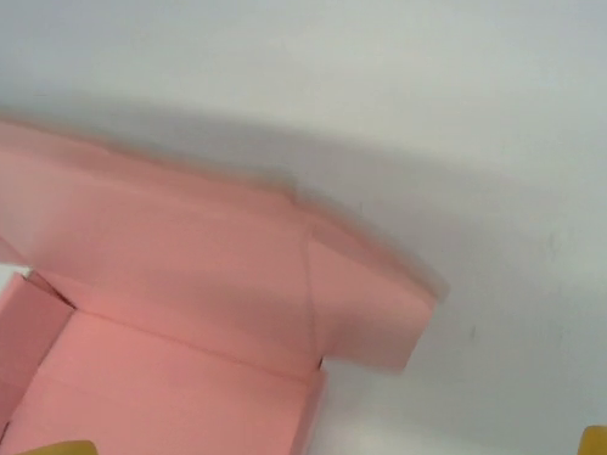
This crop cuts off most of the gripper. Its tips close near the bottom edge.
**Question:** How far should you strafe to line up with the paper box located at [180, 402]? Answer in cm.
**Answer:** Left 7.4 cm

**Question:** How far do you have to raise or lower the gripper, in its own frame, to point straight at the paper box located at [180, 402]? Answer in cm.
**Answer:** Down 8.7 cm

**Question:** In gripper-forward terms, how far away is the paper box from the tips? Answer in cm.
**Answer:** 11.3 cm

